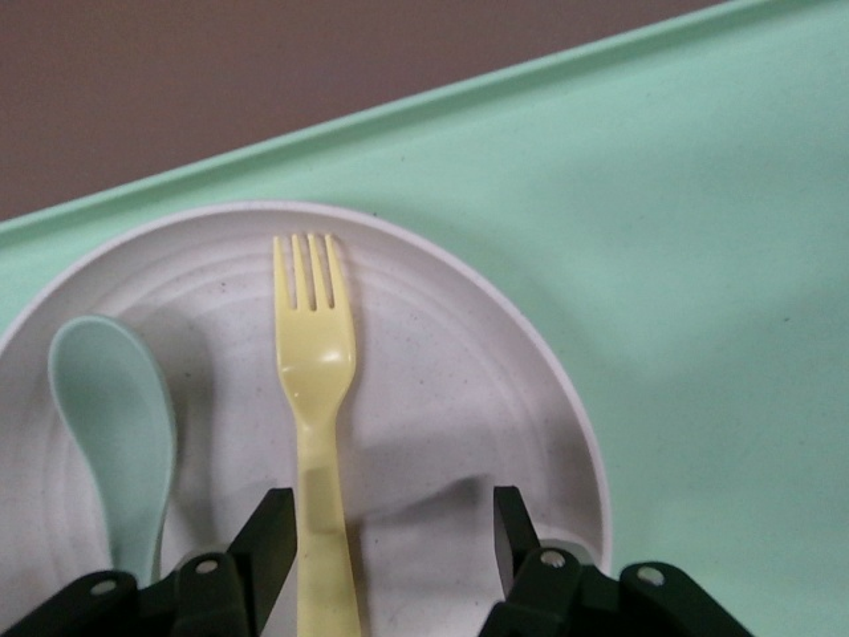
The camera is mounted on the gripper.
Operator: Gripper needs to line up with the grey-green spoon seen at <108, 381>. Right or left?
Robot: left
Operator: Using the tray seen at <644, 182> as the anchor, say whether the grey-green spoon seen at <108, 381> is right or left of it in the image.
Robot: left
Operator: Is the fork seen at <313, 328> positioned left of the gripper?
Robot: yes
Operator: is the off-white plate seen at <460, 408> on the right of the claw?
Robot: yes
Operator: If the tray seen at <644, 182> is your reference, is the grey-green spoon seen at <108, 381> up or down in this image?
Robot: down
